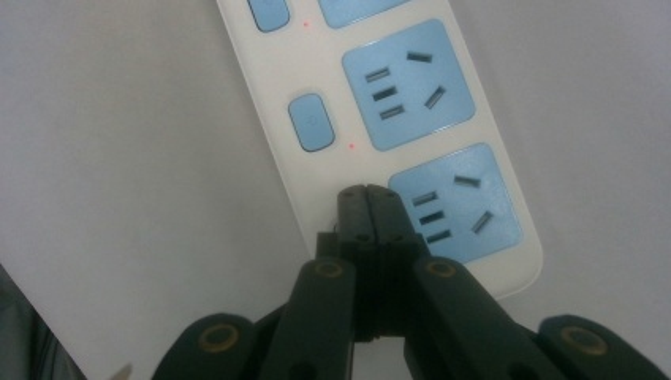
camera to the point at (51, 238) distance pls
approximately 14.5 cm
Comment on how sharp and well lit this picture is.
The picture is slightly soft and hazy, with muted, fairly even lighting.
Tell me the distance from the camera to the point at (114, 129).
approximately 14.3 cm
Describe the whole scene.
A white power strip with blue socket panels and blue buttons lies at an angle on a plain, pale grey surface. A dark gripper reaches in from the bottom of the view, with its closed fingertips over the strip and partly hiding it. A bit of dark, folded-looking material shows in the lower left corner.
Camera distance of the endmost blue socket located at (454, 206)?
approximately 10.8 cm
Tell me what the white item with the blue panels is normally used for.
It is a power strip, used to plug in and power several electrical devices from one outlet.
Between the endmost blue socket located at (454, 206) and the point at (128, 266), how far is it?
approximately 13.2 cm
